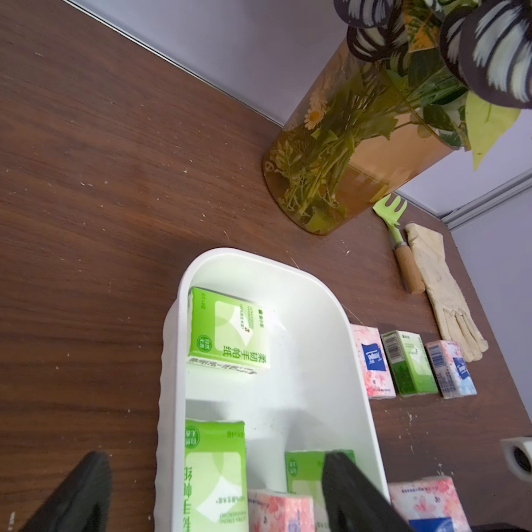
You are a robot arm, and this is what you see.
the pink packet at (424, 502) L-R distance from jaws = Right 17.0 cm.
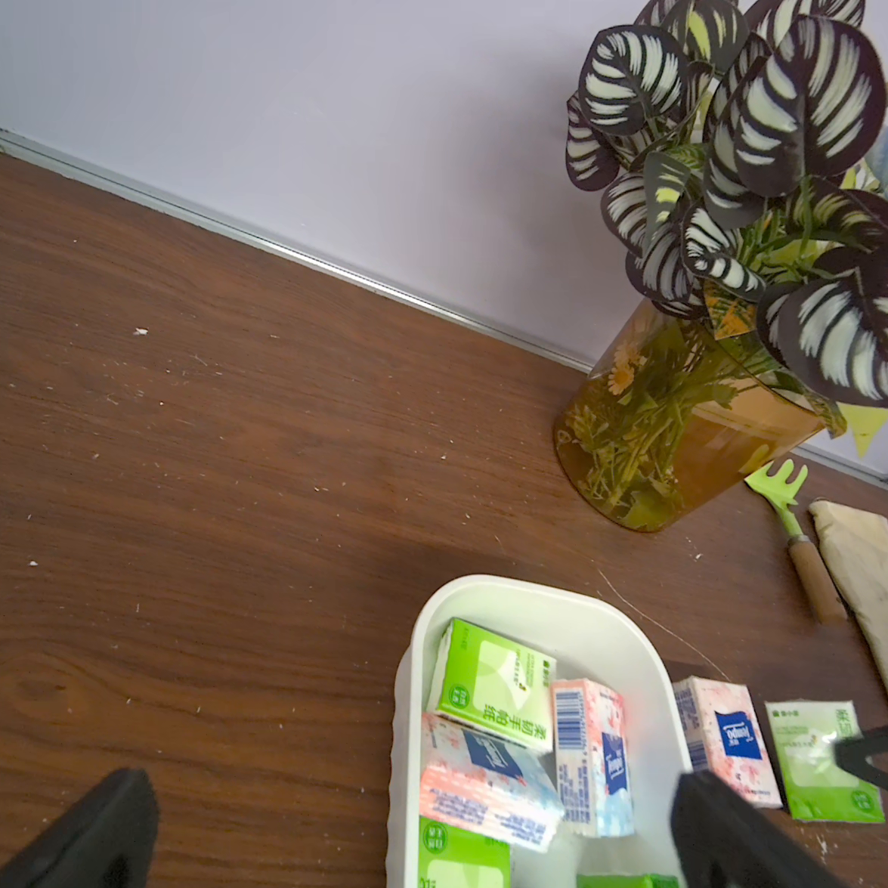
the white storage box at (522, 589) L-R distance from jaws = Right 5.8 cm.
